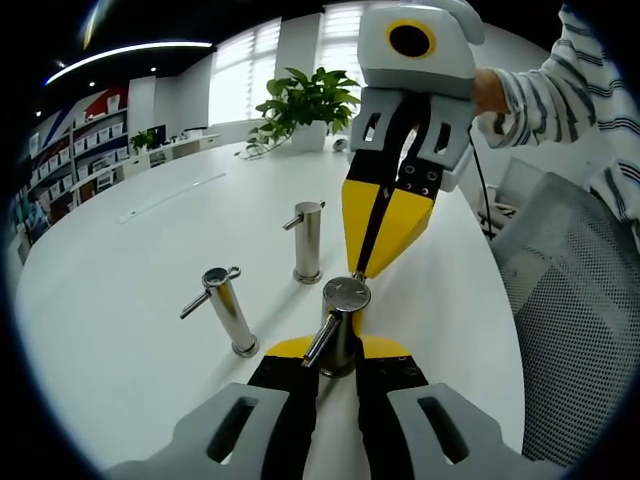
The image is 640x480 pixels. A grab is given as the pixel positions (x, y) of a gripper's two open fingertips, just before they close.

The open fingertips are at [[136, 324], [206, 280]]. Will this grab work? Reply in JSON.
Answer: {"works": false, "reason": "misses"}

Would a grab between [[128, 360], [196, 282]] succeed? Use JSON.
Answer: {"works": false, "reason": "misses"}

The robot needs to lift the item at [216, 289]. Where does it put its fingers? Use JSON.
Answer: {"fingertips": [[188, 374], [259, 281]]}

